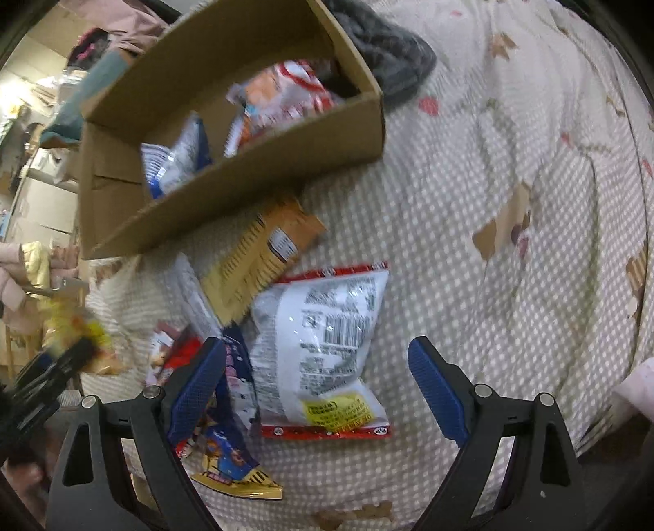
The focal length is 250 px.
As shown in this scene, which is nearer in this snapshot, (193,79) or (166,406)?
(166,406)

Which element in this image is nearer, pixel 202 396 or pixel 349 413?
pixel 202 396

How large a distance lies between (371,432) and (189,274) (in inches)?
6.99

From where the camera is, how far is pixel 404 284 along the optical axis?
0.480 ft

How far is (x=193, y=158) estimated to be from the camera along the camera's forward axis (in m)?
0.176

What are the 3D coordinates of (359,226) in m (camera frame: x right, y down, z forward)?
(0.028, -0.029, 0.162)

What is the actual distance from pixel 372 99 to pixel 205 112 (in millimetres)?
218

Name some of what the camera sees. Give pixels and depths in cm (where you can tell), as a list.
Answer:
- dark striped cloth (393, 53)
- tan packet (262, 253): 16.7 cm
- dark blue packet (229, 441): 13.7 cm
- dotted cover (511, 204): 12.3 cm

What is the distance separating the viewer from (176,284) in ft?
0.642

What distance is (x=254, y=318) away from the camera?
6.34 inches

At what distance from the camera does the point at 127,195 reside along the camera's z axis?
9.01 inches

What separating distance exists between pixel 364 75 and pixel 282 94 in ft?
0.182

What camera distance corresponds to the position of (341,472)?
5.23 inches

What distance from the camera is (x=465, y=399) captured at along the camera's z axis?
63 millimetres

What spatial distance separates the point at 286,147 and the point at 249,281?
93 mm

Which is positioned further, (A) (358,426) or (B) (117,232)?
(B) (117,232)

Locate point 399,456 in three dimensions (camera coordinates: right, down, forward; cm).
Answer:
(5.3, 12.0, 12.4)

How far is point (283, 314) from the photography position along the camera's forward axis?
13.9 centimetres
